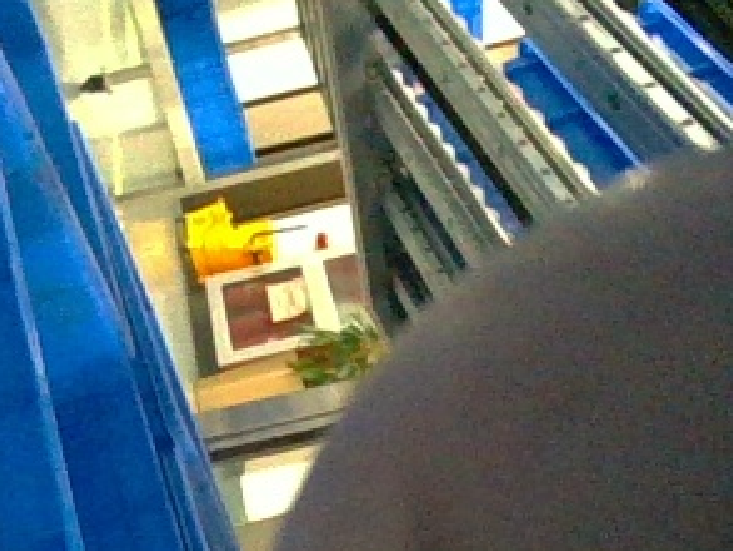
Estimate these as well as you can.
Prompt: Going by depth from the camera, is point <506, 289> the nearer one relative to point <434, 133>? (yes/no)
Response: yes

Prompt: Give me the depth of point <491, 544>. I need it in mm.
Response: roughly 72mm

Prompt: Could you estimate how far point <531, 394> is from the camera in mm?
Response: roughly 77mm

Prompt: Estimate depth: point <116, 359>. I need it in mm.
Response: roughly 780mm

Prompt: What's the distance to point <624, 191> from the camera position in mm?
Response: roughly 88mm

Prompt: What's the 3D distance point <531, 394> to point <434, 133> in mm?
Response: roughly 978mm

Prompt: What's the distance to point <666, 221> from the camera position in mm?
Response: roughly 81mm

